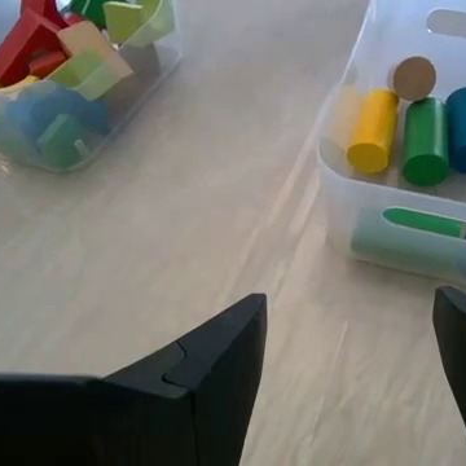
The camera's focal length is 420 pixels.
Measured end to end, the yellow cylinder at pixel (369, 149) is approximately 6.5cm.
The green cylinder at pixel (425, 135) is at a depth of 28.1cm.
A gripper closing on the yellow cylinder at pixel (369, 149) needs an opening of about 2.7cm.
